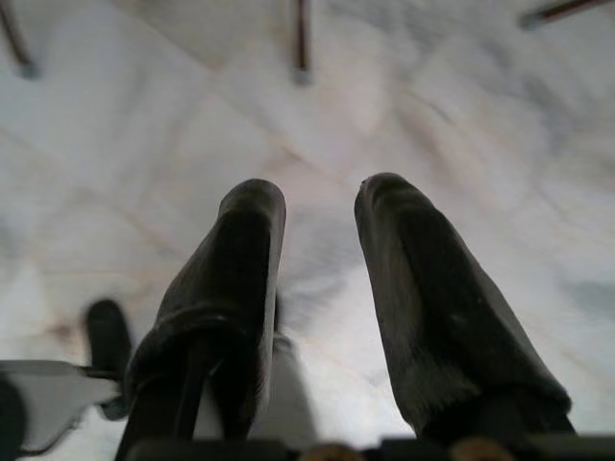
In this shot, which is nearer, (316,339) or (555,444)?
(555,444)

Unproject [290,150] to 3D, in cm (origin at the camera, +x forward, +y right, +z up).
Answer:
(66.8, -3.3, 12.7)

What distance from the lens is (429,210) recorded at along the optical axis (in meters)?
0.08

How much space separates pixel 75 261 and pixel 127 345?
6.60 inches

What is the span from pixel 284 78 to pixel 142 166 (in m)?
0.29

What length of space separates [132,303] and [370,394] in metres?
0.43

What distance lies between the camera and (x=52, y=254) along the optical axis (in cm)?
65.2

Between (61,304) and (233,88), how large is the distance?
46.5 centimetres

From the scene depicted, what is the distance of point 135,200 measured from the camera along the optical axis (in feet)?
2.17

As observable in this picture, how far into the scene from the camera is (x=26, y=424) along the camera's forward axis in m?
0.34

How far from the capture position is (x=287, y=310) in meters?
0.67

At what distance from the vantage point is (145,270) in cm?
65.6

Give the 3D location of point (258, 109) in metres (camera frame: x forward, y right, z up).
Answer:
(0.668, -0.089, 0.196)

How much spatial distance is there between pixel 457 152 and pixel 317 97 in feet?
0.86

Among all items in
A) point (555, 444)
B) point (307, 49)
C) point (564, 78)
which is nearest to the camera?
point (555, 444)

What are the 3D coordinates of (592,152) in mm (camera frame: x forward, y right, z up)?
(730, 529, 135)

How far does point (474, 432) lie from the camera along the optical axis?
0.230 ft

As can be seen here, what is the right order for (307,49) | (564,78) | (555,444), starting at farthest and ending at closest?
1. (564,78)
2. (307,49)
3. (555,444)

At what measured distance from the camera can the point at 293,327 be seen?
66.4cm

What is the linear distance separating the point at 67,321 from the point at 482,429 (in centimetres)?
73.3

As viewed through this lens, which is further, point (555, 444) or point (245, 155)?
point (245, 155)

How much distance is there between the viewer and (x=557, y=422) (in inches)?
2.44

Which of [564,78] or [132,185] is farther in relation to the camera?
[564,78]
